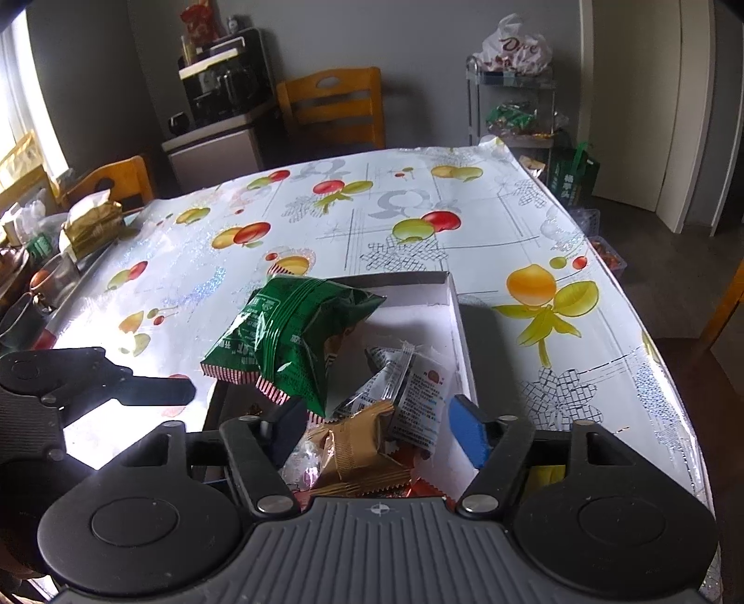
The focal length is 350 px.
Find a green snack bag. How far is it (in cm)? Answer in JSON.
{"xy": [282, 343], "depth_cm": 22.8}
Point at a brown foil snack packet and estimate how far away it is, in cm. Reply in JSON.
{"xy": [355, 466], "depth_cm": 18.5}
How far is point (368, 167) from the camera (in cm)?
60.2
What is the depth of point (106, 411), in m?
0.288
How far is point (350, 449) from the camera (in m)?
0.189
